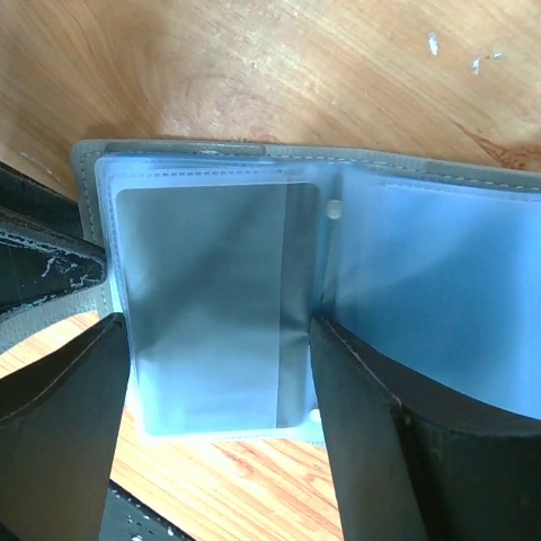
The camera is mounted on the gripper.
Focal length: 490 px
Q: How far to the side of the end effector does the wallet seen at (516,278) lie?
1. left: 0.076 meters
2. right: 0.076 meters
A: 2
